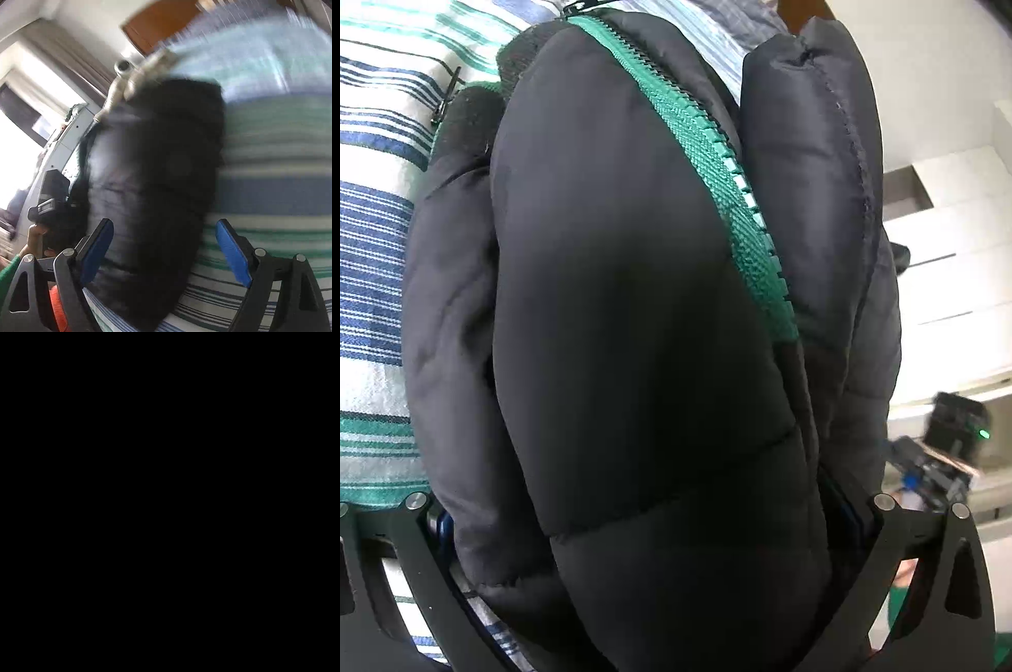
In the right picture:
Q: Compared with the surface at 549,507, is the surface at 396,466 farther from the camera? Return a boolean.
A: true
Q: how far away is the surface at 606,515 from the camera in this shot
Roughly is fine. Don't use digits.
A: five centimetres
Q: distance from camera to the surface at 454,386? Roughly is fine. Don't use digits.
A: six centimetres
Q: Report the depth value at the surface at 535,412. Roughly is fine. Don't use digits.
A: five centimetres
Q: What's the z-distance of the surface at 603,401 from the camera? Roughly is fine. Don't use digits.
A: five centimetres
Q: Give me the depth of the surface at 562,391. Roughly is fine. Don't use digits.
A: five centimetres
Q: How much distance lies between the surface at 562,391 and the surface at 454,386, point to point? Roughly is fine. Don't use digits.
A: three centimetres
Q: Please estimate how far the surface at 549,507 lies from the surface at 606,515. Roughly is fine. Don't use digits.
A: one centimetre
